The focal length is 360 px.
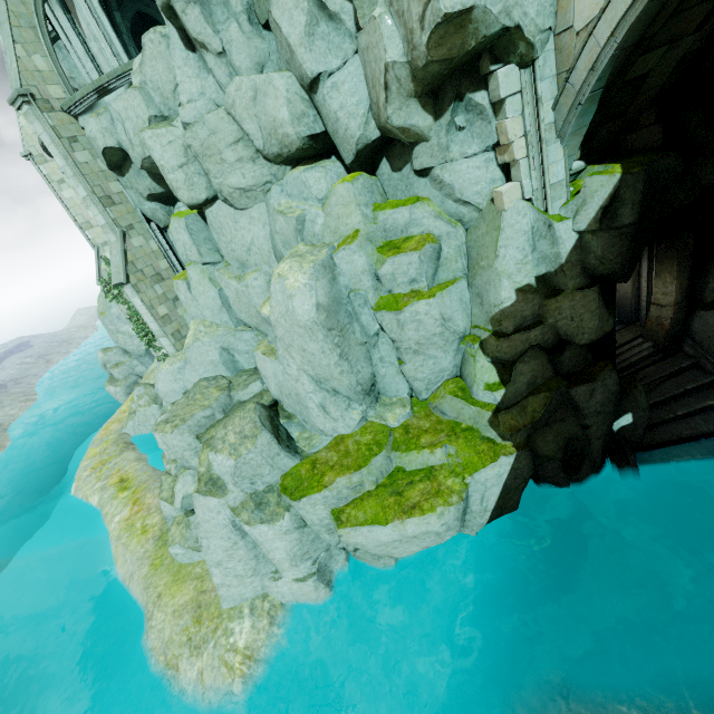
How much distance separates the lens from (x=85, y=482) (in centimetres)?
1967

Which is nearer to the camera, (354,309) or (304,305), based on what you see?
(304,305)

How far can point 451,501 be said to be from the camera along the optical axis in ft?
28.7

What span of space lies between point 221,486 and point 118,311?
78.5 ft

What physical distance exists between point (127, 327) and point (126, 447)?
10.7 meters

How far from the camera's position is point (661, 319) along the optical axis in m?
11.2

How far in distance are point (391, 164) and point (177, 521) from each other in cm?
1386

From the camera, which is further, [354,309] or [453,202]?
[354,309]

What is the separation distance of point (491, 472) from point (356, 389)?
418cm

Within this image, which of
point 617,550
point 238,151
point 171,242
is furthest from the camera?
point 171,242

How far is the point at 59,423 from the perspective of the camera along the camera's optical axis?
111 ft

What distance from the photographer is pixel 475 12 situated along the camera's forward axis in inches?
235

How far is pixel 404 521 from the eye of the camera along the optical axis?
871 cm

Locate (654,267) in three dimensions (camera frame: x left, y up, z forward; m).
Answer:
(-9.24, 2.79, 11.09)

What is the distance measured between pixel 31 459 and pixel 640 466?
40.5m

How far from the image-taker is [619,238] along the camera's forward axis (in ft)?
25.7

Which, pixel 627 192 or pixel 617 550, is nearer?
pixel 627 192

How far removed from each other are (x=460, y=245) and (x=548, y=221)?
216 centimetres

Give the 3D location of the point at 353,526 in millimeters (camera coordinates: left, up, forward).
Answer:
(100, -4324, 9133)

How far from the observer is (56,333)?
65.7 metres

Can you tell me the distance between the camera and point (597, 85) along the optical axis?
662cm

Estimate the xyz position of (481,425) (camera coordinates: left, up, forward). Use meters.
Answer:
(-3.37, -1.86, 9.66)

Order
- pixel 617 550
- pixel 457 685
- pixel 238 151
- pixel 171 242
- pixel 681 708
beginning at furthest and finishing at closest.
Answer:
1. pixel 171 242
2. pixel 238 151
3. pixel 617 550
4. pixel 457 685
5. pixel 681 708
